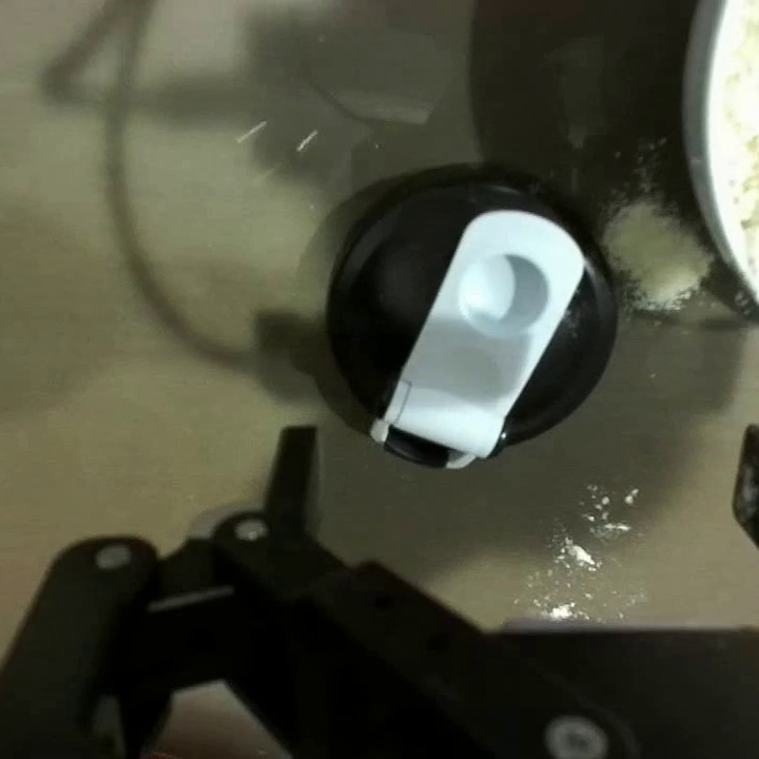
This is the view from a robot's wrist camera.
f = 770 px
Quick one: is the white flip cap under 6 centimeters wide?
Yes.

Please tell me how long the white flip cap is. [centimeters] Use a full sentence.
The real-world length of the white flip cap comes to approximately 7.7 centimeters.

